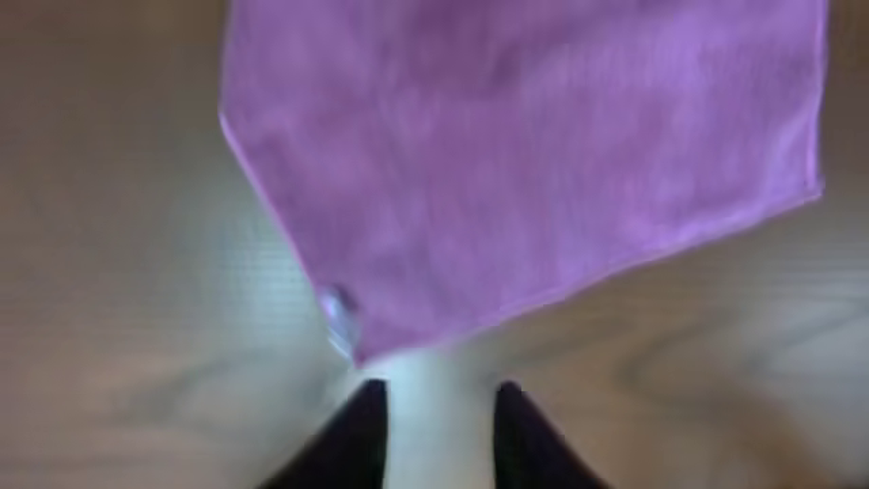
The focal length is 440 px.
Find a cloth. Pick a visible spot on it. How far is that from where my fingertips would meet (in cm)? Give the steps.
Where the fingertips would meet: pixel (434, 401), depth ≈ 9.5 cm
Cloth: pixel (496, 147), depth ≈ 23.1 cm
Ahead = object depth - fingertip depth = 23.1 - 9.5 = 13.6 cm
Right of the fingertips ≈ 3.1 cm
Down from the fingertips ≈ -8.5 cm
Total distance = √(ahead² + right² + down²) = √(13.6² + 3.1² + (-8.5)²) = 16.3 cm
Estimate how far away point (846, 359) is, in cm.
31.8
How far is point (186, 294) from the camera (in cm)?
23.6
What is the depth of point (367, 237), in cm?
23.9
